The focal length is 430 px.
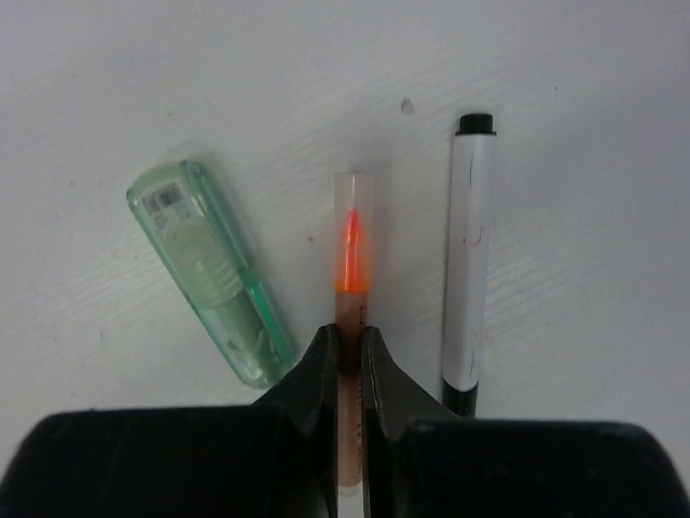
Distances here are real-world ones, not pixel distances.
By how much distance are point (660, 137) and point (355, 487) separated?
0.555 ft

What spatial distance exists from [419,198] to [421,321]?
45 millimetres

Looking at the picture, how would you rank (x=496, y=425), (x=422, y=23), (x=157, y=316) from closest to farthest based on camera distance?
(x=496, y=425) < (x=422, y=23) < (x=157, y=316)

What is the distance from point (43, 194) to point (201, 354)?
81mm

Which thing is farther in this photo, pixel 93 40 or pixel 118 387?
pixel 118 387

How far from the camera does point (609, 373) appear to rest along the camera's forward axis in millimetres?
159

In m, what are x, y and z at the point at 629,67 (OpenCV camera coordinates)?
(0.088, -0.063, 0.134)

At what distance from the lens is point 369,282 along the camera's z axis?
0.503 ft

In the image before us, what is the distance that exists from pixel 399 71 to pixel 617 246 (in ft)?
0.316

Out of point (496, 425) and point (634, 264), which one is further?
point (634, 264)

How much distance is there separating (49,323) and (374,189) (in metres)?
0.136

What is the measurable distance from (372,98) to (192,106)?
6.1 centimetres

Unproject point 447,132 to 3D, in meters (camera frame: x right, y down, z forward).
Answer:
(0.031, -0.044, 0.141)

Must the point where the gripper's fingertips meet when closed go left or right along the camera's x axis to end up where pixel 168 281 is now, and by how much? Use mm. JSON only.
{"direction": "left", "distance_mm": 67}

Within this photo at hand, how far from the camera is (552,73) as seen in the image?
0.135 m

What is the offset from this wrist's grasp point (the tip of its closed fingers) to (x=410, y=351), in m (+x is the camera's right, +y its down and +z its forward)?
(0.023, 0.014, 0.010)

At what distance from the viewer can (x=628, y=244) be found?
147 millimetres

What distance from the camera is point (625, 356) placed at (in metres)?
0.157

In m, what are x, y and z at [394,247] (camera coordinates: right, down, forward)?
(0.014, -0.006, 0.150)

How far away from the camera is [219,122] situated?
143mm

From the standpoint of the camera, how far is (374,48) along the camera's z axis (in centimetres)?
13.6

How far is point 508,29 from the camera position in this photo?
5.23 inches

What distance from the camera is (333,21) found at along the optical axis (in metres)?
0.134

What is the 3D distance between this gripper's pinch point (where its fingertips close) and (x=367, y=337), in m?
0.023

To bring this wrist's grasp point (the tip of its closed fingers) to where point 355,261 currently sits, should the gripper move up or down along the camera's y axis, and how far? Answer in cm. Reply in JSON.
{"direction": "up", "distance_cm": 1.9}

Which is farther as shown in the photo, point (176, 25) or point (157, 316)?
point (157, 316)

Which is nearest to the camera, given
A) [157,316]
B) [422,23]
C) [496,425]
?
[496,425]
